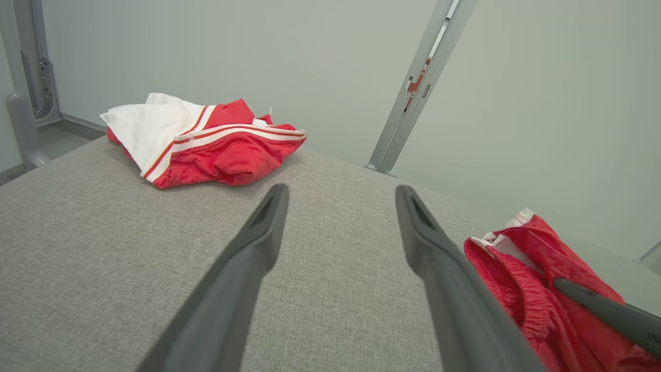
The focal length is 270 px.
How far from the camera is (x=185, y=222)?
9.80 inches

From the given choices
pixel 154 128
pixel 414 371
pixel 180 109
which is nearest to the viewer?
pixel 414 371

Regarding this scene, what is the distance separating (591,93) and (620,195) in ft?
1.178

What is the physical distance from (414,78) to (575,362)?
2.033 ft

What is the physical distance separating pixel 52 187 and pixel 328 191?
28.6 centimetres

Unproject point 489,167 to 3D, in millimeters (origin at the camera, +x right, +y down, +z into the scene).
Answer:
(456, -55, 755)

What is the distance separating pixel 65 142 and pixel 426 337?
1.127m

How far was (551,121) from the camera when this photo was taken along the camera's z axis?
67.3 centimetres

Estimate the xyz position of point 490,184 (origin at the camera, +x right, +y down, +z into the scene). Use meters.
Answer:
(0.475, -0.004, 0.782)

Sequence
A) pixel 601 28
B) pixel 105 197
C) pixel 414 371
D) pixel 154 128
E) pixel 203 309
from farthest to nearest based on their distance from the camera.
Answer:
pixel 601 28 → pixel 154 128 → pixel 105 197 → pixel 414 371 → pixel 203 309

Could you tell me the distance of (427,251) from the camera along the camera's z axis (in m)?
0.079

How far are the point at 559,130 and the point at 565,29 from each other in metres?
0.248

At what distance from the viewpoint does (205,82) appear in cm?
72.0

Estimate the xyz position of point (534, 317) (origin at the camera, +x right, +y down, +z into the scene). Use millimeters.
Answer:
(168, 108, 214)

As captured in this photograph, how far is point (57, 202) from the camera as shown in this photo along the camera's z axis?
0.231 meters

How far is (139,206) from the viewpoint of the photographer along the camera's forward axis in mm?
250

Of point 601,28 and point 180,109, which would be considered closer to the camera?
point 180,109

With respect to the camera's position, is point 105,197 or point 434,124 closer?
point 105,197

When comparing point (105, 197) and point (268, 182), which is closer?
point (105, 197)

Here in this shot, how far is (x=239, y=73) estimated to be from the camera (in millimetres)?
700

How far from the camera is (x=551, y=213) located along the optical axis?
31.70 inches

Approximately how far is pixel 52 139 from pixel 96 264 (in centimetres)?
94.3

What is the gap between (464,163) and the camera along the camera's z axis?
758 millimetres
